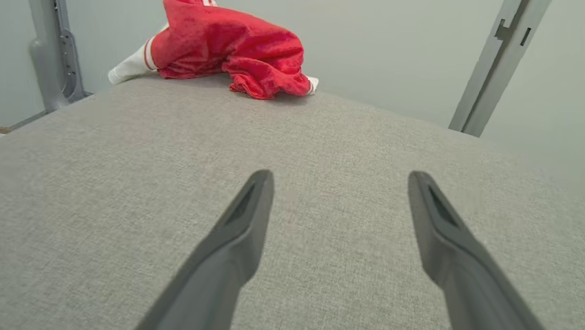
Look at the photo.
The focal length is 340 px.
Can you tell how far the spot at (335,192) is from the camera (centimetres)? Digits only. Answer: 28.7
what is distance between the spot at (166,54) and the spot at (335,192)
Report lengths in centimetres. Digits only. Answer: 28.7
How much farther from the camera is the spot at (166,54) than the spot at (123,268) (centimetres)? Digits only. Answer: 21.3
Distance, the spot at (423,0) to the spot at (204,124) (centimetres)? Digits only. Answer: 52.9
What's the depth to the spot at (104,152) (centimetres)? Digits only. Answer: 29.9
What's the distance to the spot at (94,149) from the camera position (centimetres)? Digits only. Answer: 30.3
